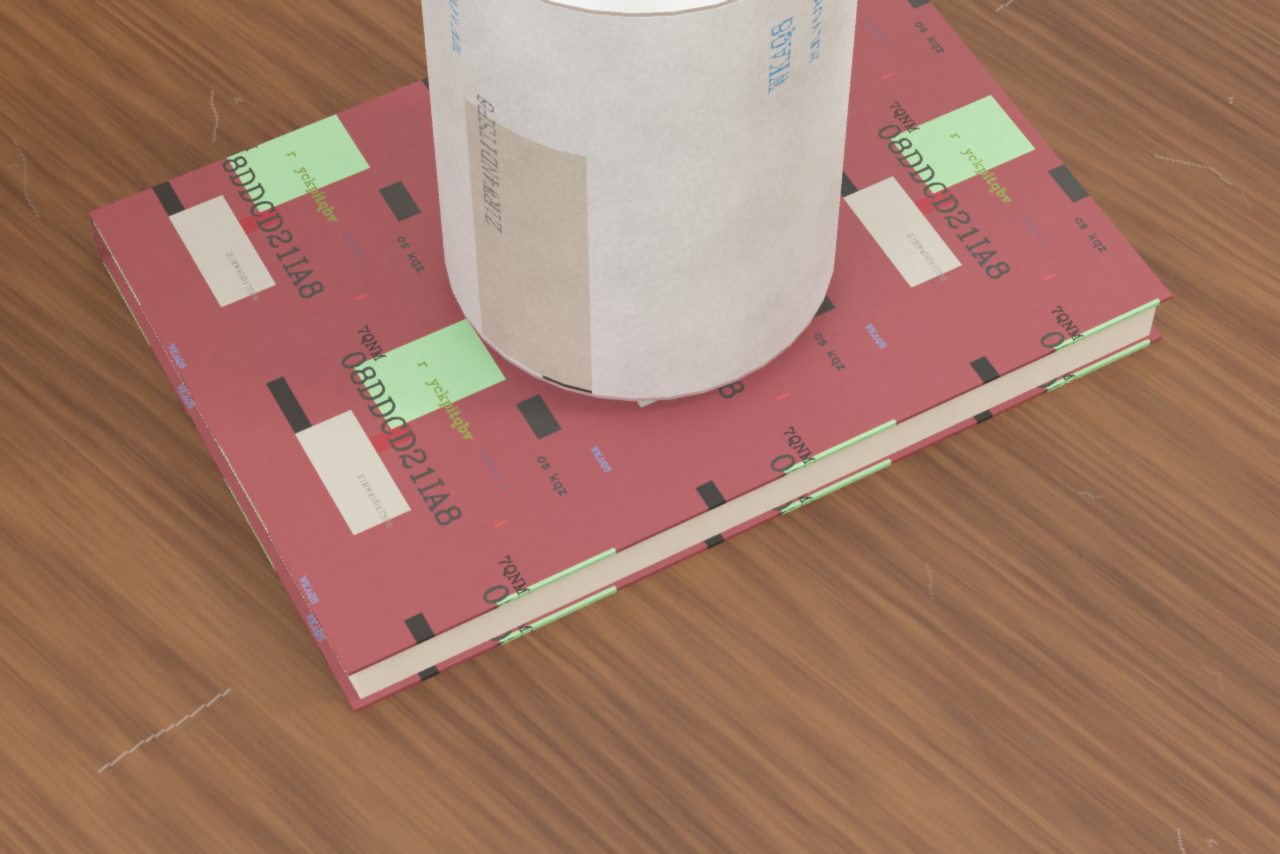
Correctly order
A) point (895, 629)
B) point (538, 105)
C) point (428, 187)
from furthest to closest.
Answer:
point (428, 187)
point (895, 629)
point (538, 105)

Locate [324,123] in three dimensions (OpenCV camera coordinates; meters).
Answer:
(-0.062, -0.060, 0.568)

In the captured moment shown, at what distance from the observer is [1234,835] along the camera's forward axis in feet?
1.62

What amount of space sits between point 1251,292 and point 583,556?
148mm

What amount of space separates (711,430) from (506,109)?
0.276 feet

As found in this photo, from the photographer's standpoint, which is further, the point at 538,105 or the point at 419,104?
the point at 419,104

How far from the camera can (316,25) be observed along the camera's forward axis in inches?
23.69

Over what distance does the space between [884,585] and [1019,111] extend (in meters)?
0.11

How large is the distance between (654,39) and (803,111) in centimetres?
4.1

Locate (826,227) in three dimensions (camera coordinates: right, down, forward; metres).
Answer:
(0.034, -0.036, 0.517)

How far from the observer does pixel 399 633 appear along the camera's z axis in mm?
500

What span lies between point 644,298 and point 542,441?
40mm

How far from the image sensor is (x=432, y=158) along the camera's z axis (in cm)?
56.3

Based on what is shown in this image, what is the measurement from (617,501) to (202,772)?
8.7cm

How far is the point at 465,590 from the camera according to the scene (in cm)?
50.5

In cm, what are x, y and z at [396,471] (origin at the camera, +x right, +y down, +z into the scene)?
(-4.4, 0.8, 52.0)

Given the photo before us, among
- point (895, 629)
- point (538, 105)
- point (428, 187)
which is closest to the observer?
point (538, 105)

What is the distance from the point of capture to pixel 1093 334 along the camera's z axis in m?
0.54

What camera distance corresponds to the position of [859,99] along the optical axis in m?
0.57

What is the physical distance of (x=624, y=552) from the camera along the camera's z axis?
0.52 metres

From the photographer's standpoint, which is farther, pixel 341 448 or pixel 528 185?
pixel 341 448

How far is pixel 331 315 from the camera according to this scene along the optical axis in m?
0.54
